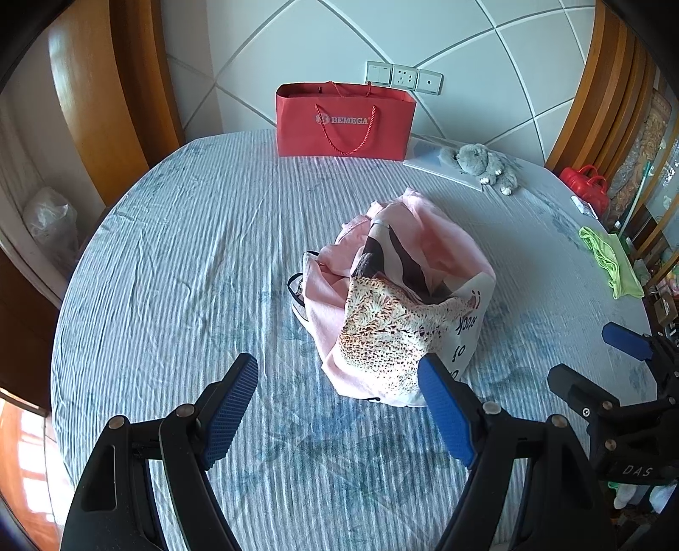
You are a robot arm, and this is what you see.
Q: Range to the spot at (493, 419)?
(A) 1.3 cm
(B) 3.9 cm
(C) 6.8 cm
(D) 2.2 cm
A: C
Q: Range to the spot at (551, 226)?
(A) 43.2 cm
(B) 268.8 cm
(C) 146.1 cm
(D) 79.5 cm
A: A
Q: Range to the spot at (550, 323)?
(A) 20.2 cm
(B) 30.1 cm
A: B
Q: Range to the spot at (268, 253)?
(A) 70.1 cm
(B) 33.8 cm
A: B
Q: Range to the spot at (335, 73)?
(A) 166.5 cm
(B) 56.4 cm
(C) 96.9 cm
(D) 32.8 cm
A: B
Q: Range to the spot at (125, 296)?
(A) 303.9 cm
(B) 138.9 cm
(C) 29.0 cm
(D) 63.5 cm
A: C
